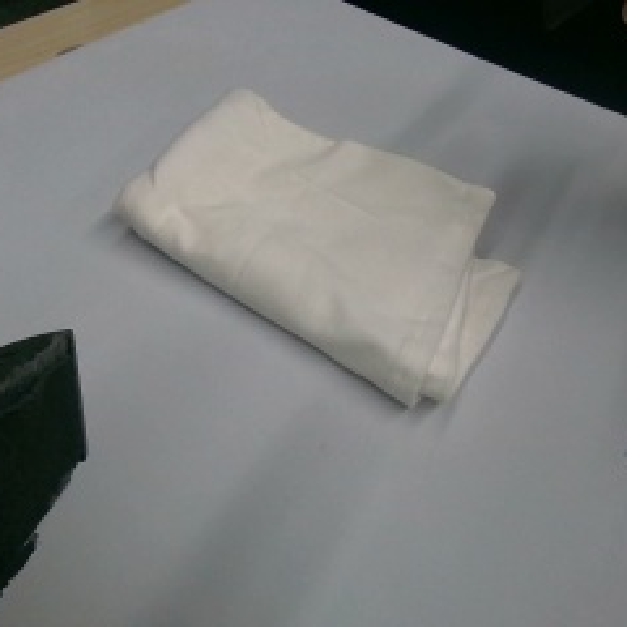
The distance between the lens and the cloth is 302 millimetres.
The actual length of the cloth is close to 210 millimetres.
